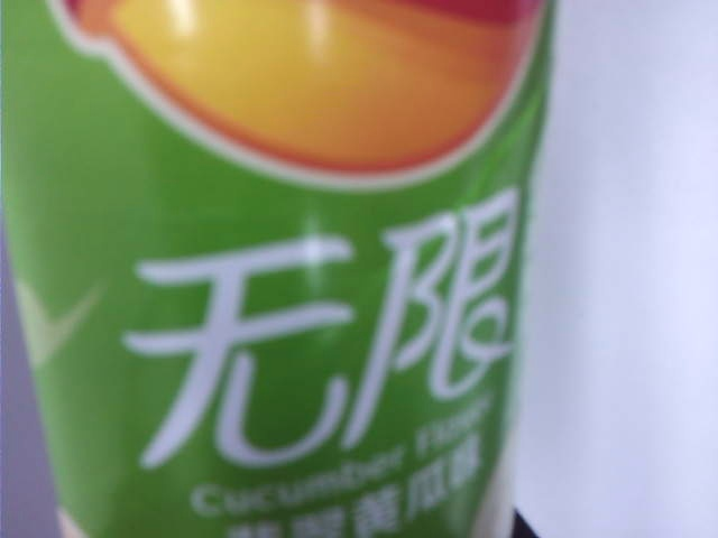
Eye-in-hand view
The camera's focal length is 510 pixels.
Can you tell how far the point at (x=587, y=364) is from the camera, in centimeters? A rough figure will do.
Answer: ~28 centimeters
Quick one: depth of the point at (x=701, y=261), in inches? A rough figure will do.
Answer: ~10 inches
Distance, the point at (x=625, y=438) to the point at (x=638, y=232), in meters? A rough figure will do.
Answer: ~0.11 meters
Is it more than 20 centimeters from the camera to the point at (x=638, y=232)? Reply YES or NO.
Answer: YES
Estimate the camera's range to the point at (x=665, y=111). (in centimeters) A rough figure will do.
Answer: ~28 centimeters
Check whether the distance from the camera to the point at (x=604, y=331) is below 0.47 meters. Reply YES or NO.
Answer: YES
